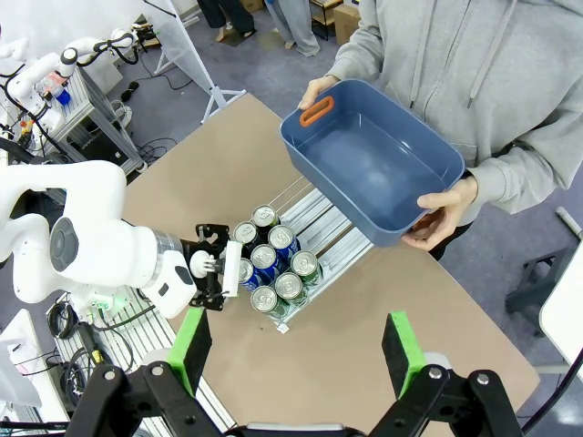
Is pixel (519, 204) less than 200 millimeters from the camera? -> no
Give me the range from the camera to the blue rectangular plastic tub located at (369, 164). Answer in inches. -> Close to 23.4 inches.
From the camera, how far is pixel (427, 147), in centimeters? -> 53.5 centimeters, roughly.
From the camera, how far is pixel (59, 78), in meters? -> 1.499 meters, roughly.
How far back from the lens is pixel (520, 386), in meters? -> Close to 0.564 meters.
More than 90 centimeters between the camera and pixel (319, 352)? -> no
